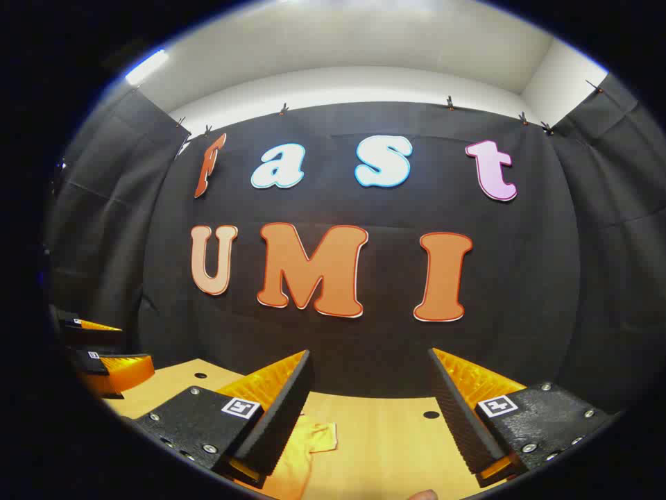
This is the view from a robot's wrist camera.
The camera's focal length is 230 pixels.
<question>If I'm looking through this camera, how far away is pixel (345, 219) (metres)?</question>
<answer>0.656 m</answer>
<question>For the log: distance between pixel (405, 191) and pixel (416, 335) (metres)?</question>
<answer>0.496 m</answer>
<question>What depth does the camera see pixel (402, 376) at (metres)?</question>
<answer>0.588 m</answer>
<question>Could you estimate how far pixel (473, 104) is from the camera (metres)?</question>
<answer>0.611 m</answer>
